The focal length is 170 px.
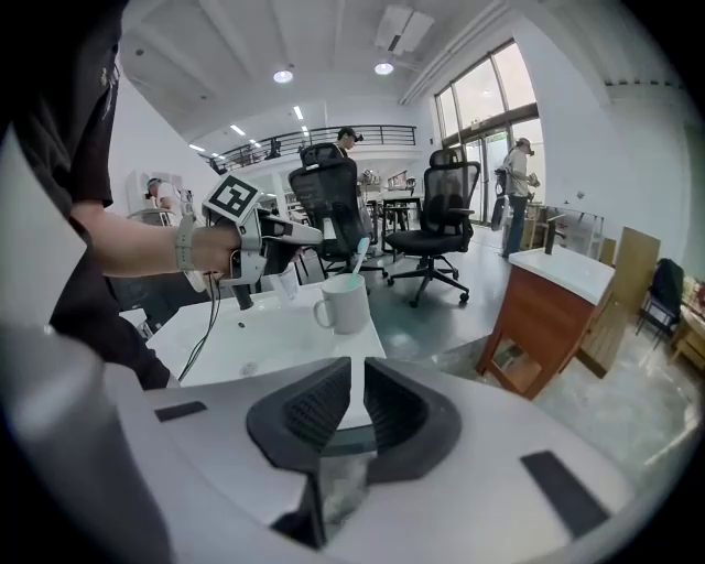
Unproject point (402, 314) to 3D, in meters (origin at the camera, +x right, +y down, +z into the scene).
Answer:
(0.303, 0.247, 1.082)

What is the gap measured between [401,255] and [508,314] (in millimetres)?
1529

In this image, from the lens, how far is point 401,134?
4686 mm

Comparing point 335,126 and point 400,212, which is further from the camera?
point 335,126

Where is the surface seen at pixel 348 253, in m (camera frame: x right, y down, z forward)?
(-0.066, -0.178, 1.226)

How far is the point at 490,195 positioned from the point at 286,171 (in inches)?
237.02

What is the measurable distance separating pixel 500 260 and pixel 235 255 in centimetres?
245.6

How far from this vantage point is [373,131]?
4618mm

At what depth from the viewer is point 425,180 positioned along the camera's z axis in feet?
4.21

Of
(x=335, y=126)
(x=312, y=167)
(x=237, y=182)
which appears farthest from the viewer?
(x=335, y=126)

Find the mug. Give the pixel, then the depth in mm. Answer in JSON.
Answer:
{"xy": [346, 304], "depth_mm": 281}

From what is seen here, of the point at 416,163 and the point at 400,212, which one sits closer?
the point at 400,212

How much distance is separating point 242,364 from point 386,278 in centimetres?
137.6

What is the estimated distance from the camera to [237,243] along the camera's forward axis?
212 mm

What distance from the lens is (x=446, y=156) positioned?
1068mm

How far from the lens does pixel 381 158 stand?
4.95m

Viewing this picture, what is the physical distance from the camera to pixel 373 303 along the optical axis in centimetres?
123.9

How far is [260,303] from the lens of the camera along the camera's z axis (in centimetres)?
46.2
